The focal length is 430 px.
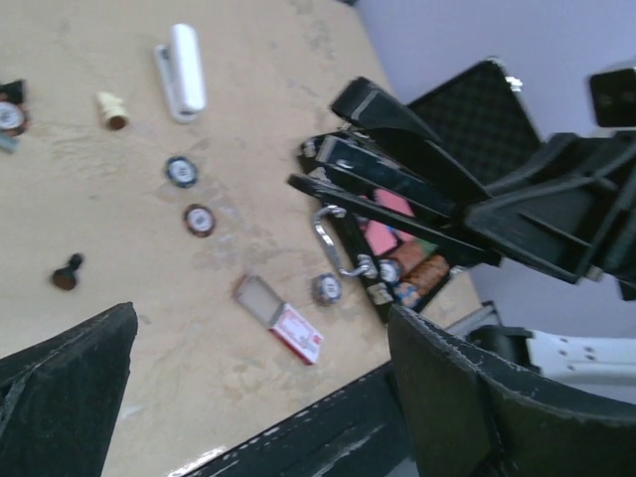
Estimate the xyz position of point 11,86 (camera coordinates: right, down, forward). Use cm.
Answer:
(-27.3, -13.5, 35.7)

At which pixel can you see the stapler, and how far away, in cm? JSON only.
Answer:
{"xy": [389, 174], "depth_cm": 26.1}

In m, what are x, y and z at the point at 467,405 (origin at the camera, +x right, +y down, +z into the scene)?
(0.030, 0.034, 0.088)

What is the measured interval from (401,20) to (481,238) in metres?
0.807

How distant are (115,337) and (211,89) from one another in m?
0.494

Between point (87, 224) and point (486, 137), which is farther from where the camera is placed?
point (486, 137)

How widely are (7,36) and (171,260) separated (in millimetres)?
267

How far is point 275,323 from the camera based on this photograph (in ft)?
1.563

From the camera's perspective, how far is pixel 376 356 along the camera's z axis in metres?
0.592

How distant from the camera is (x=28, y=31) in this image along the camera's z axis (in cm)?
40.2

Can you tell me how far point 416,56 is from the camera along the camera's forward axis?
917 millimetres

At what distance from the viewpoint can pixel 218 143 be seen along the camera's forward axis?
526 millimetres

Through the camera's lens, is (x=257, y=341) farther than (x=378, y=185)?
Yes

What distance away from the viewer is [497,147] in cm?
72.6

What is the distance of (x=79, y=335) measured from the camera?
103 mm

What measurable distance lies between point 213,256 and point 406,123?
28.1 centimetres

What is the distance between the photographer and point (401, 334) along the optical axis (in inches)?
5.26

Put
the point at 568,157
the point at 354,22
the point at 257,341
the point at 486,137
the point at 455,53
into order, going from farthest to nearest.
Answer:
the point at 354,22, the point at 455,53, the point at 486,137, the point at 257,341, the point at 568,157
